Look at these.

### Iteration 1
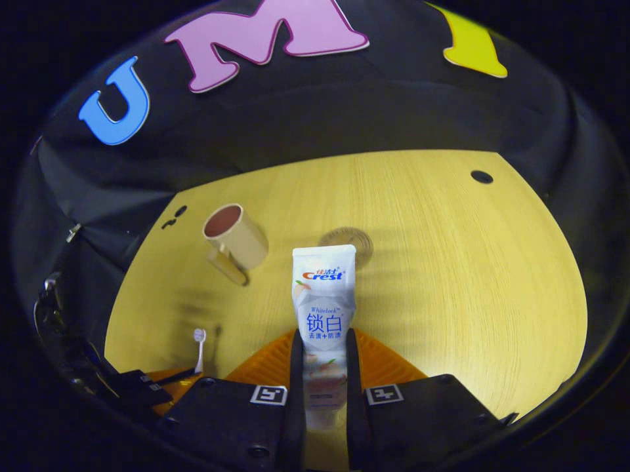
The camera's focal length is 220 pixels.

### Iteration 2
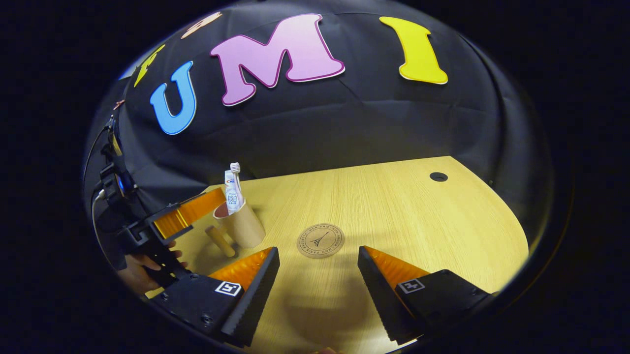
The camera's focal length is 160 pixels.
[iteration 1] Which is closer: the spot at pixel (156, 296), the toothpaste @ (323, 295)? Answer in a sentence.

Of the spot at pixel (156, 296) and the toothpaste @ (323, 295), the shallower in depth is the toothpaste @ (323, 295).


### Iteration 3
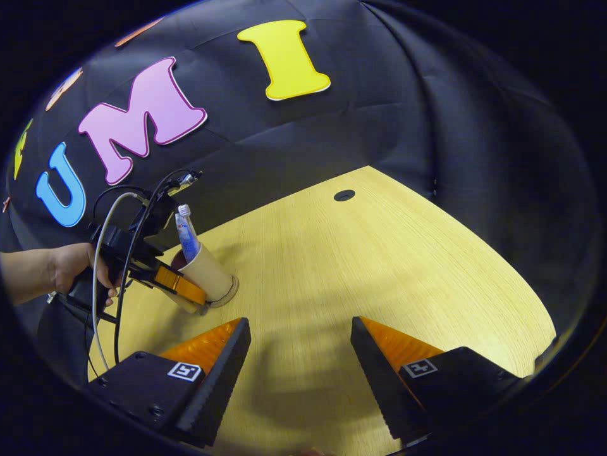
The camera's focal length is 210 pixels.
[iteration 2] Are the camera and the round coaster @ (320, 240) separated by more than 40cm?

No.

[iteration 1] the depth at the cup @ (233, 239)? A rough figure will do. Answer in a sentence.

The cup @ (233, 239) lies at roughly 30cm from the camera.

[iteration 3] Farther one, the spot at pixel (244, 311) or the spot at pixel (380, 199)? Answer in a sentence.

Of the spot at pixel (244, 311) and the spot at pixel (380, 199), the one sitting further away is the spot at pixel (380, 199).

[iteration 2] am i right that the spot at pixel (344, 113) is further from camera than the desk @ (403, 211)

Yes.

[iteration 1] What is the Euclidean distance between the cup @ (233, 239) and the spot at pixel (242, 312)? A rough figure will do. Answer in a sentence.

Going straight from the cup @ (233, 239) to the spot at pixel (242, 312) covers 13cm.

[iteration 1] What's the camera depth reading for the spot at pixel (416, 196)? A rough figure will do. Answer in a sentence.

The scene depth at the spot at pixel (416, 196) is 38cm.

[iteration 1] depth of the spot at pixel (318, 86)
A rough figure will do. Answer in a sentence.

The spot at pixel (318, 86) lies at roughly 33cm from the camera.

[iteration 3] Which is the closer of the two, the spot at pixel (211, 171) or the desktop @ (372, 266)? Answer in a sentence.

Of the spot at pixel (211, 171) and the desktop @ (372, 266), the one in front from the camera's view is the desktop @ (372, 266).

